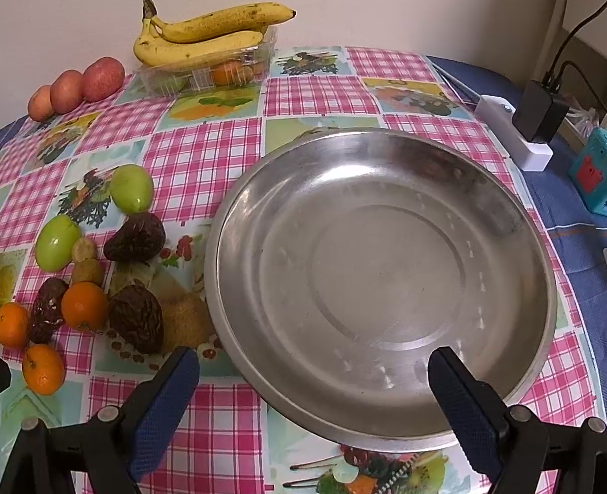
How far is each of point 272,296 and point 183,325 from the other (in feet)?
0.206

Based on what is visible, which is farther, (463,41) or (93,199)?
(463,41)

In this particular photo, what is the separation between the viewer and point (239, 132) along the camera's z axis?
0.286 m

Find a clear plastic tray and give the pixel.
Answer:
(207, 69)

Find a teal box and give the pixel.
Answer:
[606,177]

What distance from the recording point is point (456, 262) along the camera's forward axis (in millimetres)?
209

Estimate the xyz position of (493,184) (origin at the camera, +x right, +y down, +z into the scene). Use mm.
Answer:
(154, -53, 213)

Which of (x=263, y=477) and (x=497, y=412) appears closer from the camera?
(x=497, y=412)

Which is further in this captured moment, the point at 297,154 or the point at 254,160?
the point at 254,160

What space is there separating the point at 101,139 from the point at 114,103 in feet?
0.402

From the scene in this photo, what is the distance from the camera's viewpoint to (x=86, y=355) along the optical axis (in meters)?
0.170

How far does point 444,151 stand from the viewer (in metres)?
0.233

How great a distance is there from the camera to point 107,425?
2.30 inches

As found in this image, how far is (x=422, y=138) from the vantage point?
9.40 inches

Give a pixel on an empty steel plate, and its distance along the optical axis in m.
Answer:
(383, 283), 0.202 m

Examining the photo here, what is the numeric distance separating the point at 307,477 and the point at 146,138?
0.342 metres

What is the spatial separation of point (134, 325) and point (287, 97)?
28.5cm

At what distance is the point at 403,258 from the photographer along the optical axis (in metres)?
0.212

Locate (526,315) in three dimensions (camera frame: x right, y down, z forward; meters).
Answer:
(0.151, 0.044, 0.164)

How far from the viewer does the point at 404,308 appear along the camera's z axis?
0.191 metres

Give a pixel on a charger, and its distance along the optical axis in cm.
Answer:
(537, 114), 23.5 cm
